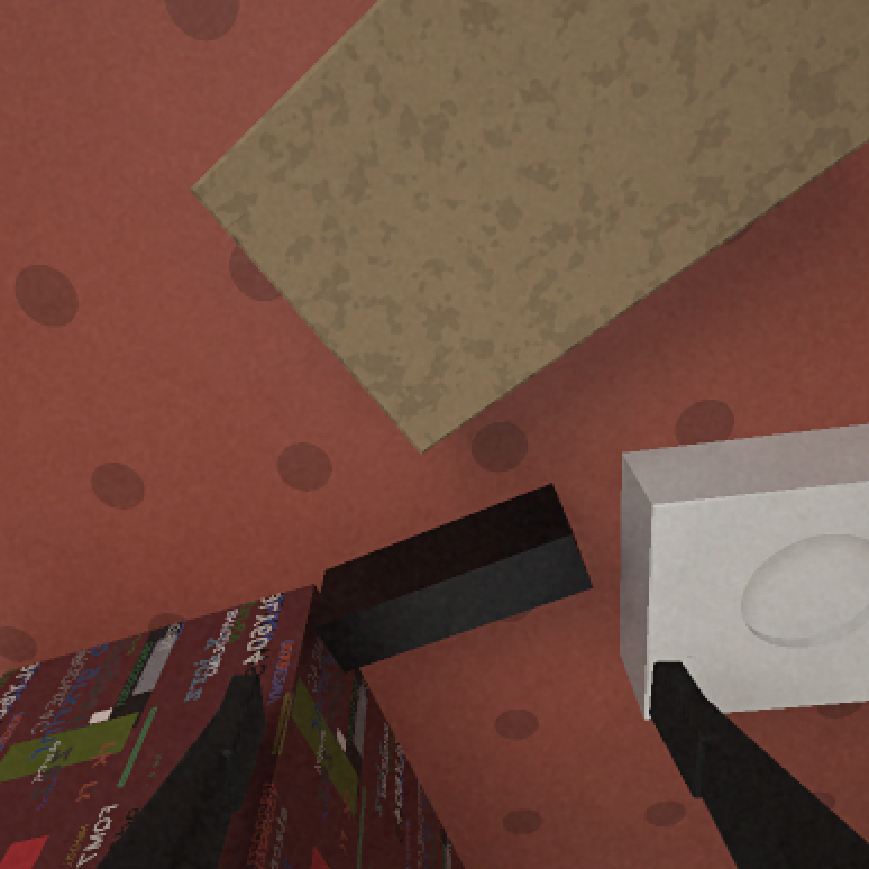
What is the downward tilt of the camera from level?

around 65 deg

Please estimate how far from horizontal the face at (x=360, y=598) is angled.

around 89 deg

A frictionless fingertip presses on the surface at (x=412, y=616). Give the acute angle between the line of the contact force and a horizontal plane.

around 90 deg

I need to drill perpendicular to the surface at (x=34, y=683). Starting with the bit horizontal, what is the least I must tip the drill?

around 0 deg

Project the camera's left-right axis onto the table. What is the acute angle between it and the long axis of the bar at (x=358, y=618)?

around 24 deg

